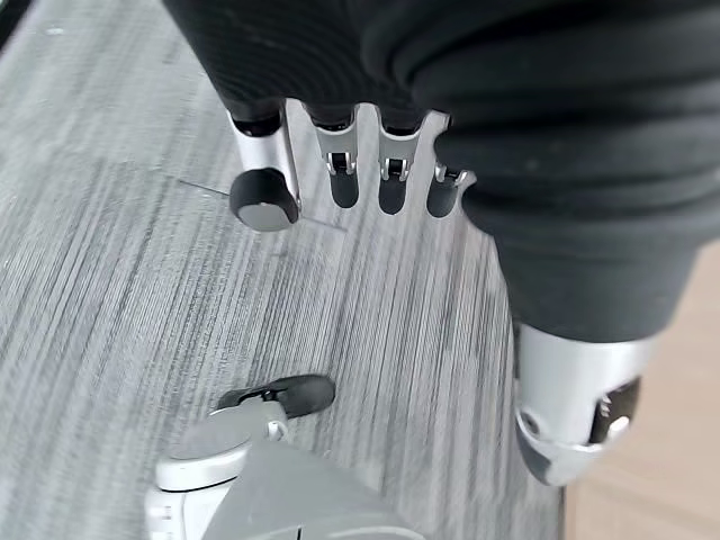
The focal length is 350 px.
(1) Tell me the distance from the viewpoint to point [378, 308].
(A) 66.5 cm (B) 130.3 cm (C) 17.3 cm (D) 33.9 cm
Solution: (A)
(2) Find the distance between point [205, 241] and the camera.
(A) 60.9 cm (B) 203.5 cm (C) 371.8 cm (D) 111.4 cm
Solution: (A)
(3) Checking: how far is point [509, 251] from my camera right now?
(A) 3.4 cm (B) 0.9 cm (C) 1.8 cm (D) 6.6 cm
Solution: (D)
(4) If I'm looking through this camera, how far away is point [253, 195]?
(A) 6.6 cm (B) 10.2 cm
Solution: (B)
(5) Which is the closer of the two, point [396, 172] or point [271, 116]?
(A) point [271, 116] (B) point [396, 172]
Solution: (A)
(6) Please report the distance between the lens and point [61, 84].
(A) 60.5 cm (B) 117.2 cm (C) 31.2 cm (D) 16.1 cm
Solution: (A)
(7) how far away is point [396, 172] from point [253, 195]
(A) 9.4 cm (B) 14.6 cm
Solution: (A)
